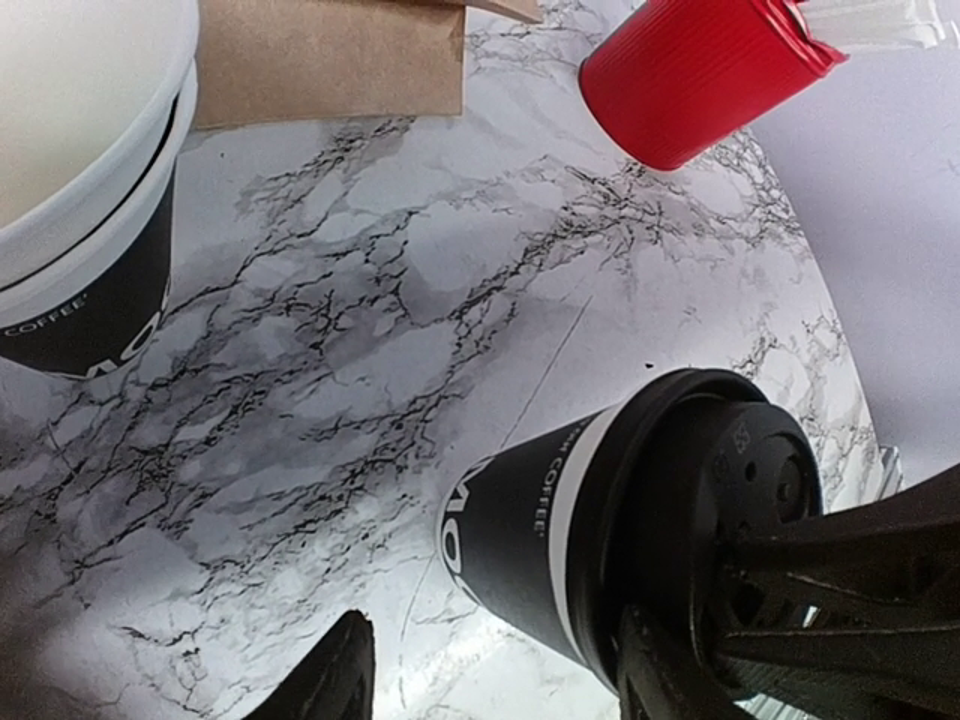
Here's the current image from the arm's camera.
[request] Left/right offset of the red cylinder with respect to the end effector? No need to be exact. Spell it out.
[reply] right: one hundred fourteen millimetres
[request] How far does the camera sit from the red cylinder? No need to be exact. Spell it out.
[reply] two hundred forty-four millimetres
